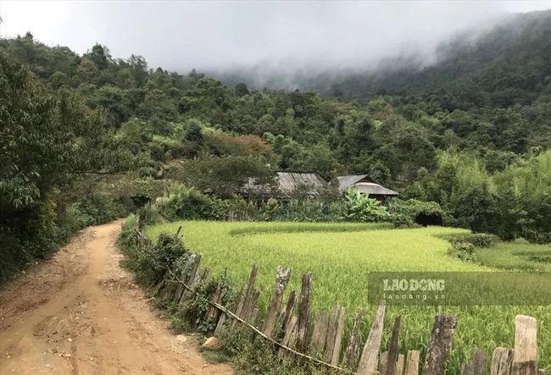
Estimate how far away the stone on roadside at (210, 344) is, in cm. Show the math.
Opposite edges: (201, 345), (219, 345)
Real size ≈ 26.2 cm
Size in the image = 219 − 201 = 18 px
Focal length ≈ 420 px
Depth = focal length × real size ÷ size in the image = 420 × 26.2 ÷ 18 = 611.3 cm
